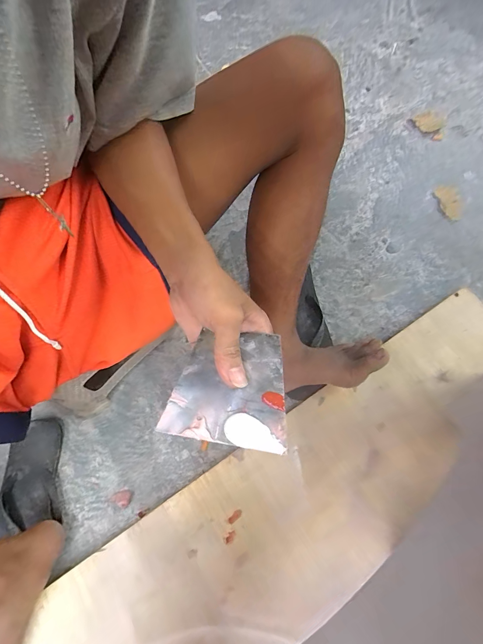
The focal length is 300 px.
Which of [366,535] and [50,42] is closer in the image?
[50,42]

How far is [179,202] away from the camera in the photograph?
0.312m

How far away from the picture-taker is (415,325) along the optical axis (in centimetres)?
57.5

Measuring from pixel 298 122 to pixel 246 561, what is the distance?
0.624 m

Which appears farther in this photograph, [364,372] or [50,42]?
[364,372]

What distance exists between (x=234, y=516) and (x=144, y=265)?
1.332 feet

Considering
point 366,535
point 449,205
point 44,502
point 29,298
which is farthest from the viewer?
point 449,205

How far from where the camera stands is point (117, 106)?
279 mm

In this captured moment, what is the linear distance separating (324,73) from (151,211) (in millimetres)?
274

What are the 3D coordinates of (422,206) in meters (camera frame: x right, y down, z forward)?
(0.408, -0.259, 0.685)

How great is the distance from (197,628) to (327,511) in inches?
9.59

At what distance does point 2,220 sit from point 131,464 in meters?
0.441

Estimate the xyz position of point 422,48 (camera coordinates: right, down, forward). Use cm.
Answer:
(50.8, -76.9, 85.6)

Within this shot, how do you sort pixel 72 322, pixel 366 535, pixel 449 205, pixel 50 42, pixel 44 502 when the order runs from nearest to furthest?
1. pixel 50 42
2. pixel 72 322
3. pixel 366 535
4. pixel 44 502
5. pixel 449 205

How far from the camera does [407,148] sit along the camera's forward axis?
2.466ft

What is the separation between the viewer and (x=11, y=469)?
1.746 feet

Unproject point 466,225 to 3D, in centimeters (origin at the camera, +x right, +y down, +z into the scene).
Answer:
(49.1, -21.1, 66.5)

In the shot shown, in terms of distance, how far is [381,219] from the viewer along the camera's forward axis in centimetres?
68.1

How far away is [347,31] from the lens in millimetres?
925

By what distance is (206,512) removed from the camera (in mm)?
489

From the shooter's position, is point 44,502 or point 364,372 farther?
point 44,502

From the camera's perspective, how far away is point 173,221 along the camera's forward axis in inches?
11.68

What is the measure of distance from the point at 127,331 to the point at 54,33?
1.030 feet
